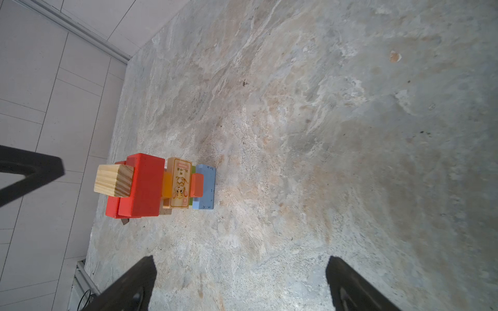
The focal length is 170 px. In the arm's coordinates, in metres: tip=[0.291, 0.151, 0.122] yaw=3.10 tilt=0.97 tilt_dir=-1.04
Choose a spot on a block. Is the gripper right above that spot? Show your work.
Block: pixel (115, 175)
Spot straight below the gripper: (304, 246)
Error right in the image ≈ -0.130 m
Error up in the image ≈ 0.064 m
Image right, in the arm's axes = (cos(yaw), sin(yaw)) = (cos(3.10), sin(3.10)) = (-0.999, 0.042)
Image up, in the arm's axes = (-sin(yaw), cos(yaw)) = (-0.042, -0.999)
Move = error right * image right + error up * image up = -0.130 * (-0.999, 0.042) + 0.064 * (-0.042, -0.999) = (0.127, -0.069) m
New position = tip + move = (0.291, 0.151) + (0.127, -0.069) = (0.418, 0.082) m
Length of the move = sqrt(0.127^2 + (-0.069)^2) = 0.145 m
Lined up (within 0.02 m)? 0.145 >= 0.02, so no
